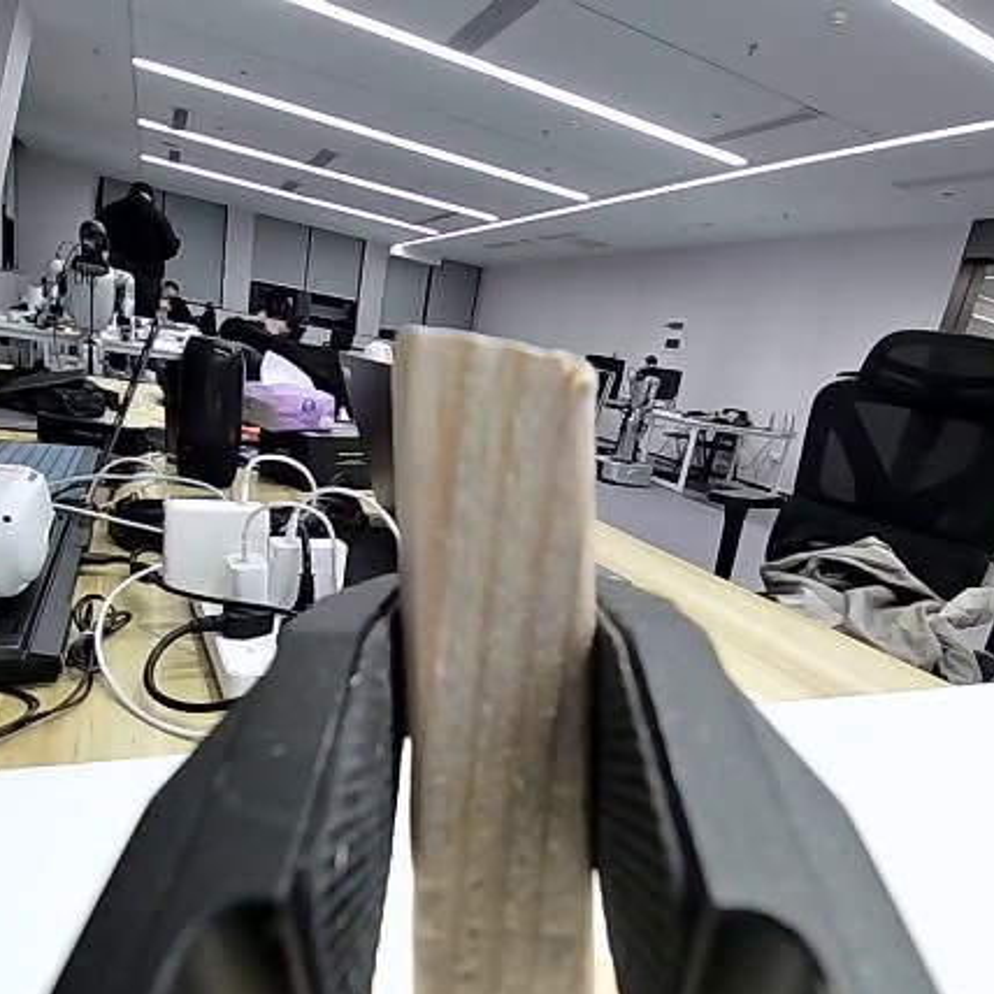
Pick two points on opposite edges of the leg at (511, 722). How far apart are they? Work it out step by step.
Actual size ≈ 2.1 cm
Endpoints: (409, 722), (586, 722)
Apparent size = 586 - 409 = 177 px
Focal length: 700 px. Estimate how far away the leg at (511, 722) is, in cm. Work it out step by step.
Distance from the camera = focal length · actual size / apparent size = 700 · 2.1 / 177 = 8.3 cm
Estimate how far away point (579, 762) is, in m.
0.08
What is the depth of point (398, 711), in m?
0.09
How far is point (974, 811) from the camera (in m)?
0.50
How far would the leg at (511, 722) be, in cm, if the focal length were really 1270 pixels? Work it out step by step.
Distance from the camera = focal length · actual size / apparent size = 1270 · 2.1 / 177 = 15.1 cm
